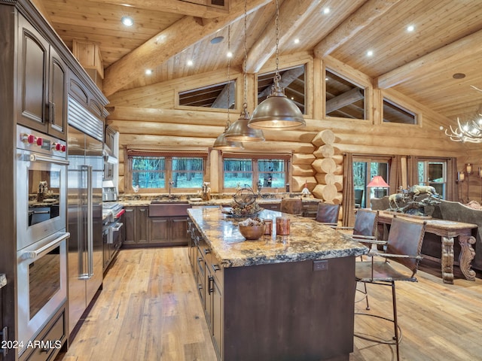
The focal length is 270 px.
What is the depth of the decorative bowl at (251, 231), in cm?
203.1
